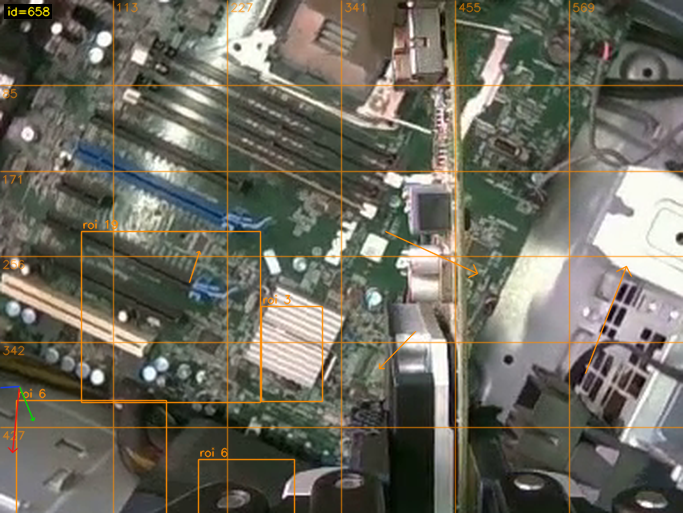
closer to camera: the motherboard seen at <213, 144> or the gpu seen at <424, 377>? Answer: gpu
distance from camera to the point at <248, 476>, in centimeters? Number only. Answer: 33.4
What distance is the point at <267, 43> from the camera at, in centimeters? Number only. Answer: 37.7
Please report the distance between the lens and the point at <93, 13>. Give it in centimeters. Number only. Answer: 38.3
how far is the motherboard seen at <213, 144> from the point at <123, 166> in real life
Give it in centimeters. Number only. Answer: 5.1
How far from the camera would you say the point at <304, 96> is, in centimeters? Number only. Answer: 38.3
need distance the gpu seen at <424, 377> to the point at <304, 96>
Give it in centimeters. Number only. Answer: 27.2
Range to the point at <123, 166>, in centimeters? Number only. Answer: 39.0
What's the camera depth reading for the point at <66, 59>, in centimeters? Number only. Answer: 38.8
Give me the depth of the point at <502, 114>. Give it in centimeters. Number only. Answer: 38.1
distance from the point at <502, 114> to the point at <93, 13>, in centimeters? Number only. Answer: 23.1
